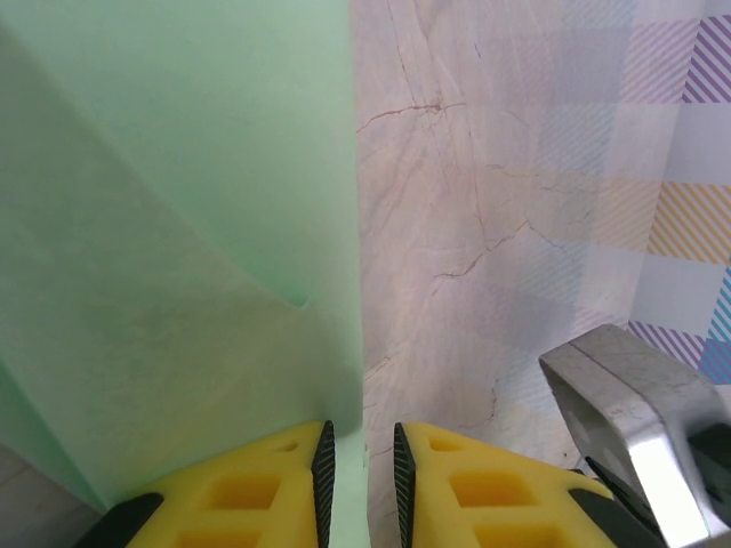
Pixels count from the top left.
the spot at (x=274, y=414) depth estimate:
3 inches
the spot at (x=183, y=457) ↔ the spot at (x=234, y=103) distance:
2 inches
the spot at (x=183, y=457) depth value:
3 inches
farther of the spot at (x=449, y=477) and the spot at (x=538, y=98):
The spot at (x=538, y=98)
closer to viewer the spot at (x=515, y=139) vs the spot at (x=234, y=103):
The spot at (x=234, y=103)
